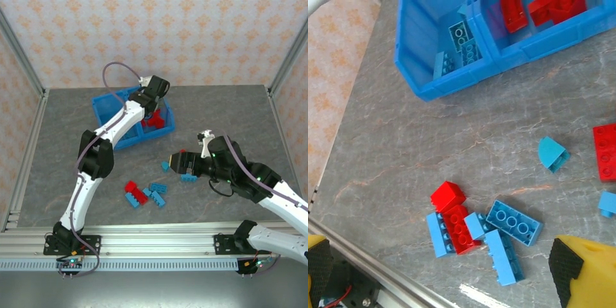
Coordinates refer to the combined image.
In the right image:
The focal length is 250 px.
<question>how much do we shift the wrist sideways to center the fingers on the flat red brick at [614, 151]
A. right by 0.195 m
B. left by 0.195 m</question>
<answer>A. right by 0.195 m</answer>
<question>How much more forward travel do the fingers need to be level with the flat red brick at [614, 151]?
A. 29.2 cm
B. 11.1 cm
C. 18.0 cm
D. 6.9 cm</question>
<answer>C. 18.0 cm</answer>
